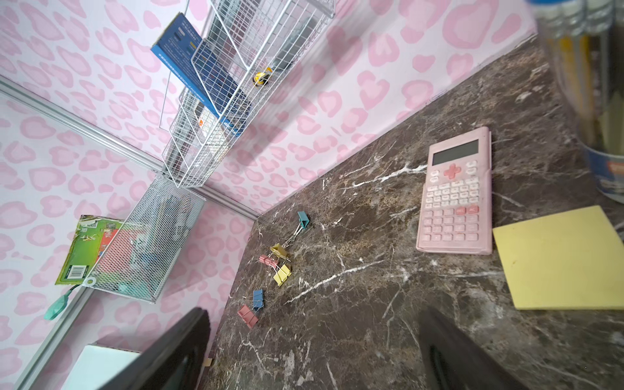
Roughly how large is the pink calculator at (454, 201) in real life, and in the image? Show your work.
True size ≈ 16.1 cm
Endpoints: (454, 137), (454, 253)
Size in pixels = 253 − 137 = 116 px
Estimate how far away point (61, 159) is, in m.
0.681
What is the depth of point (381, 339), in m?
0.291
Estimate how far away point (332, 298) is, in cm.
39.5
